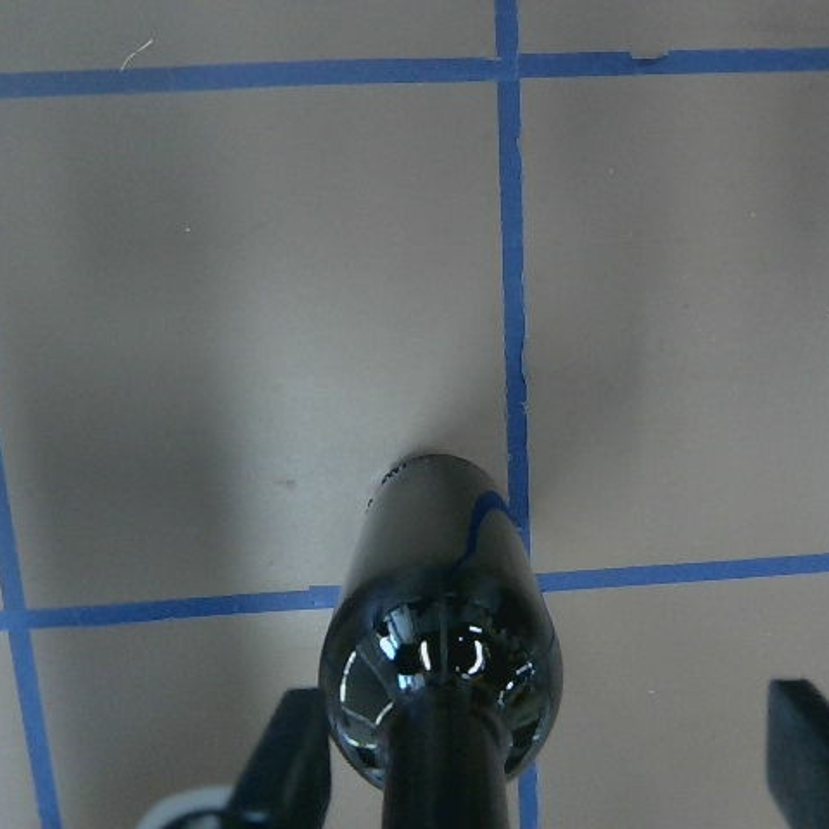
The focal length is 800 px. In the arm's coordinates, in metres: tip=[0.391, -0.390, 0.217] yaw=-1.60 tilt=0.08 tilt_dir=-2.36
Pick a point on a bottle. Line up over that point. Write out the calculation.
Bottle: pixel (442, 683)
Going straight down, the gripper lands at: (507, 560)
Error right in the image ~ -0.020 m
Error up in the image ~ -0.020 m
Image right, in the arm's axes = (cos(yaw), sin(yaw)) = (cos(-1.60), sin(-1.60)) = (-0.029, -1.000)
Image up, in the arm's axes = (-sin(yaw), cos(yaw)) = (1.000, -0.029)
Move = error right * image right + error up * image up = -0.020 * (-0.029, -1.000) + (-0.020) * (1.000, -0.029) = (-0.019, 0.021) m
Goal = tip + move = (0.391, -0.390) + (-0.019, 0.021) = (0.372, -0.369) m
Length of the move = sqrt((-0.019)**2 + 0.021**2) = 0.028 m
Lined up before the move (within 0.02 m)? 0.028 >= 0.02, so no
